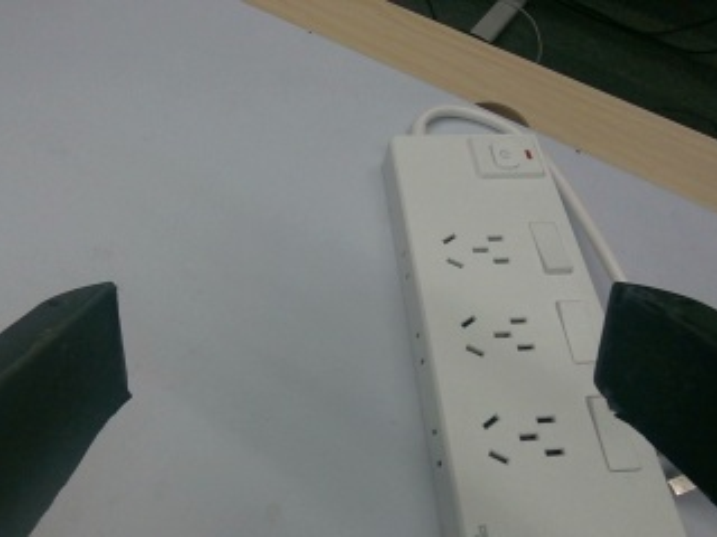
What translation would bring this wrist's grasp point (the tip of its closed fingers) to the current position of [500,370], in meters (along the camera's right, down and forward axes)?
(0.062, 0.038, 0.104)

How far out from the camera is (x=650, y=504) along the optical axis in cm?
19.8

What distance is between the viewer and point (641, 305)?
0.085 meters

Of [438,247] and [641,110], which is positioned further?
[641,110]

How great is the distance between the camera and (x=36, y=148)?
0.888 feet

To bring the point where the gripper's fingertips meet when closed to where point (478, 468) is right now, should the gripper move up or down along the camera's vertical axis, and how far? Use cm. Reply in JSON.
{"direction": "down", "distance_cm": 7.2}

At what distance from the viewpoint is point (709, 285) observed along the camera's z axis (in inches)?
11.17

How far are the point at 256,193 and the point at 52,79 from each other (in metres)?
0.164

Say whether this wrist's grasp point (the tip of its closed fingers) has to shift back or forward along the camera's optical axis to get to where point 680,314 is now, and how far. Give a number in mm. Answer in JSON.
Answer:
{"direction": "back", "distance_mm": 33}

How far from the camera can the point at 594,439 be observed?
0.207m

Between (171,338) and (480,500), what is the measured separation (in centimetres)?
15.1

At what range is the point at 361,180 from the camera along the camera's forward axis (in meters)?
0.290

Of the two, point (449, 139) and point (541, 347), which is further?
point (449, 139)

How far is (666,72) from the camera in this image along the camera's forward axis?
4.650 ft

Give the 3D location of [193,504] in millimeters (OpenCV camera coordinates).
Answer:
(-68, 98, 195)

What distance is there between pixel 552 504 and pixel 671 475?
0.226 feet

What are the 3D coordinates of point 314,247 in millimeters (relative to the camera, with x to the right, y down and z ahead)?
(-24, -12, 263)

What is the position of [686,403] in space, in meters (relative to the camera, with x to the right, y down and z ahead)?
(0.049, 0.021, 0.078)

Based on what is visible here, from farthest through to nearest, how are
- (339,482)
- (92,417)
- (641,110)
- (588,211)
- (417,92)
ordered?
(641,110) > (417,92) > (588,211) > (339,482) > (92,417)

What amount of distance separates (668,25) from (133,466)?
1853mm

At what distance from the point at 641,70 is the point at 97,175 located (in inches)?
61.05

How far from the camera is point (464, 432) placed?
201 millimetres

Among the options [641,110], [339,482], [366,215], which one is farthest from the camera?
[641,110]

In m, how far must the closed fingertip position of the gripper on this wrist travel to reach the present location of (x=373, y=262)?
0.151

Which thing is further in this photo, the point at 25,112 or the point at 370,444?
the point at 25,112

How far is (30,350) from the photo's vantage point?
6.2cm

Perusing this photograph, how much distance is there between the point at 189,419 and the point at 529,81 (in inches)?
13.51
